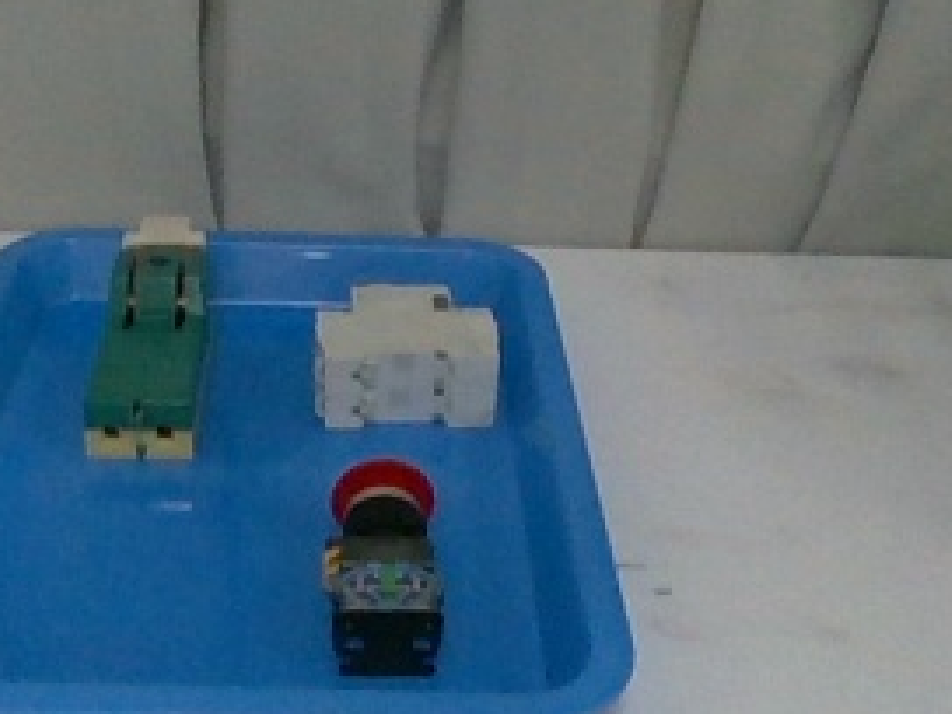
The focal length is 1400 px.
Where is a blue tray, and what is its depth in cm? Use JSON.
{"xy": [36, 565], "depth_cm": 50.4}
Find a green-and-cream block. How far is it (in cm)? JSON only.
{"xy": [152, 376], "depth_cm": 55.9}
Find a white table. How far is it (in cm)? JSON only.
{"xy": [890, 673], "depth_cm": 47.9}
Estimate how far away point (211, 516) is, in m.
0.531
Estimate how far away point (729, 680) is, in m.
0.472
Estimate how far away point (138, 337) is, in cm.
58.0
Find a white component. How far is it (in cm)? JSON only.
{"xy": [407, 362], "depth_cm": 56.9}
